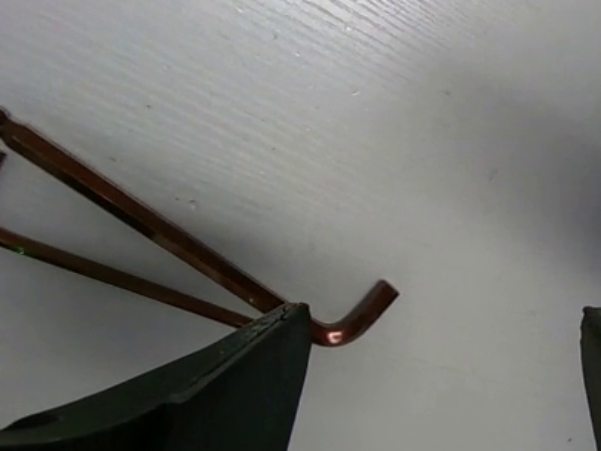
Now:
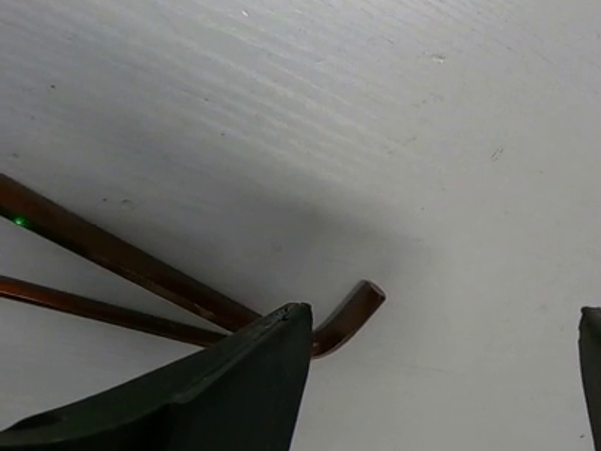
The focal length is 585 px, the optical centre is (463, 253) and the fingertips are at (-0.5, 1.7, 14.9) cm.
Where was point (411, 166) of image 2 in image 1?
[422, 182]
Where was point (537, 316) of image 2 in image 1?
[527, 321]
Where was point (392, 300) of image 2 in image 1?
[404, 298]
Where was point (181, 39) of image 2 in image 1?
[247, 72]
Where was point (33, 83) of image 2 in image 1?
[134, 103]
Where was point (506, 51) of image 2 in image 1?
[500, 89]
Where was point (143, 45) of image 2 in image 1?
[217, 76]
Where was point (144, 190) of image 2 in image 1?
[208, 192]
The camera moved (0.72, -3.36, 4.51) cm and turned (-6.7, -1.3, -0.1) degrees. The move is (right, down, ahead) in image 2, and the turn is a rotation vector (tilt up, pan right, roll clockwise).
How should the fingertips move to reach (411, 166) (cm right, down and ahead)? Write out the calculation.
Match in image 1: (422, 182)
Lens distortion: small
Corrected for the turn = (422, 182) rotated by (6.7, 1.3, 0.1) degrees = (435, 111)
Disparity in y = 111 - 166 = -55 px
Pixels from centre = 111 - 253 = -142 px
Depth = (focal length * move down - pixels from centre * move ahead) / disparity = (585 * (-3.36) - (-142) * 4.51) / (-55) = (-1965.6 - (-640.42)) / (-55) = -1325.18 / (-55) = 24.1 cm
Right of the camera = (x - centre x) * depth / focal length = (411 - 463) * 24.1 / 585 = -2.1 cm
Down from the camera = (y - centre y) * depth / focal length = (166 - 253) * 24.1 / 585 = -3.6 cm
From the fingertips = (right, down, depth) - fingertips = (-2.1, -3.6, 24.1) - (-0.5, 1.7, 14.9) = (-1.6, -5.3, 9.2) cm
Between the fingers? no
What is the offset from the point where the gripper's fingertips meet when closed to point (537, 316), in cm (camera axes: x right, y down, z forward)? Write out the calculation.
Match in image 1: (527, 321)
Lens distortion: small
Corrected for the turn = (527, 321) rotated by (6.7, 1.3, 0.1) degrees = (540, 252)
Disparity in y = 252 - 316 = -64 px
Pixels from centre = 252 - 253 = -1 px
Depth = (focal length * move down - pixels from centre * move ahead) / disparity = (585 * (-3.36) - (-1) * 4.51) / (-64) = (-1965.6 - (-4.51)) / (-64) = -1961.09 / (-64) = 30.6 cm
Right of the camera = (x - centre x) * depth / focal length = (537 - 463) * 30.6 / 585 = 3.9 cm
Down from the camera = (y - centre y) * depth / focal length = (316 - 253) * 30.6 / 585 = 3.3 cm
From the fingertips = (right, down, depth) - fingertips = (3.9, 3.3, 30.6) - (-0.5, 1.7, 14.9) = (4.4, 1.6, 15.7) cm
Between the fingers? no
